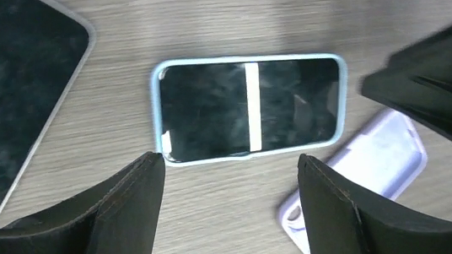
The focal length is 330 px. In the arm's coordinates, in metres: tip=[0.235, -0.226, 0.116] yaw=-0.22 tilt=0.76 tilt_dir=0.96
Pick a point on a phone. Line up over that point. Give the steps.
Phone: pixel (223, 108)
Where the gripper would land: (187, 125)
Error right in the image ≈ 0.025 m
Error up in the image ≈ 0.011 m
Image right, in the arm's axes = (cos(yaw), sin(yaw)) = (cos(-0.22), sin(-0.22)) = (0.976, -0.218)
Image up, in the arm's axes = (-sin(yaw), cos(yaw)) = (0.218, 0.976)
Move = error right · image right + error up · image up = 0.025 · (0.976, -0.218) + 0.011 · (0.218, 0.976) = (0.027, 0.005) m
Target = tip + move = (0.235, -0.226) + (0.027, 0.005) = (0.262, -0.221) m
Length of the move = √(0.027² + 0.005²) = 0.027 m
Lined up before the move (within 0.02 m)? 0.027 ≥ 0.02, so no
